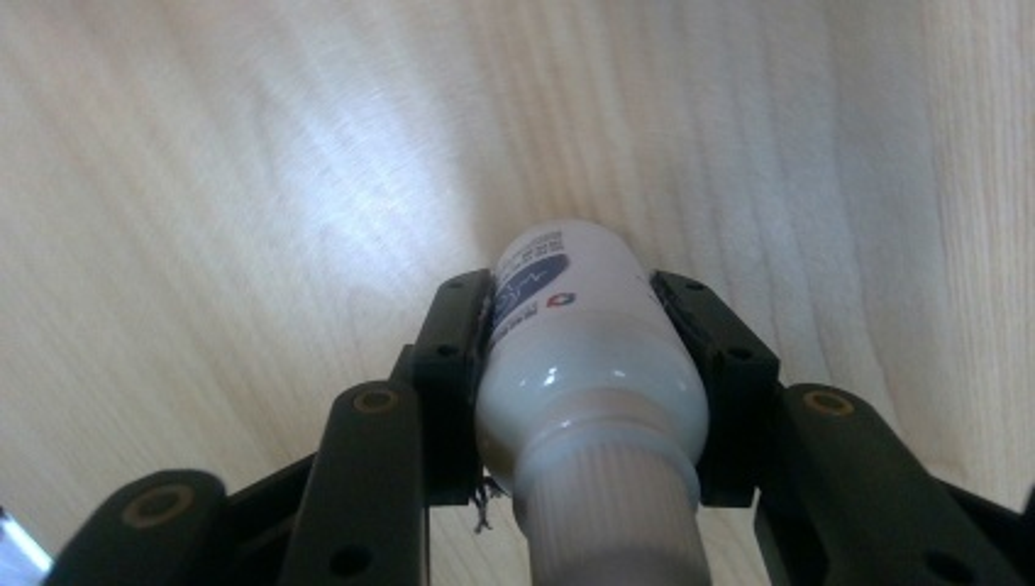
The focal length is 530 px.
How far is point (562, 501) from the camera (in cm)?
5.8
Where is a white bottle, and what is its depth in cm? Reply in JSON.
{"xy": [591, 421], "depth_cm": 6.2}
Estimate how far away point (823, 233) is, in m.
0.121
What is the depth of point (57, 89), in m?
0.111
